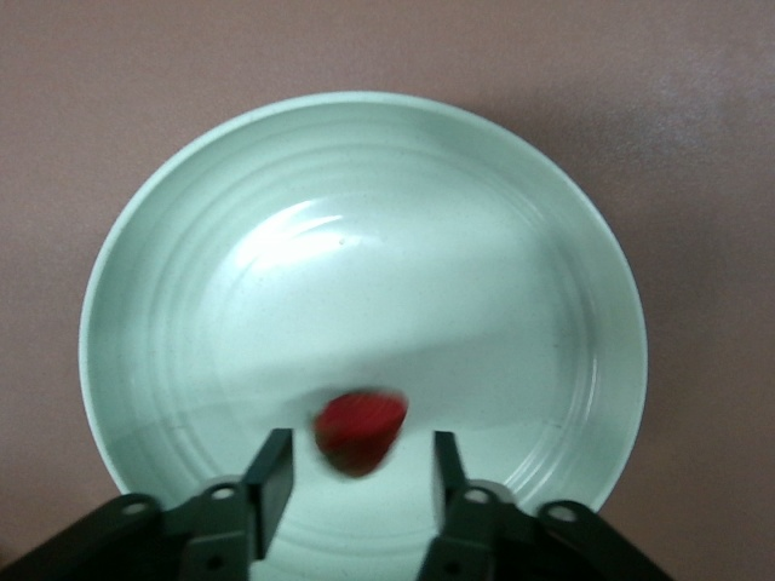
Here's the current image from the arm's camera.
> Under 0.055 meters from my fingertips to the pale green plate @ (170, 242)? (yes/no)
no
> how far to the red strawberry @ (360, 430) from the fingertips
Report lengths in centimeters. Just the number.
1.7
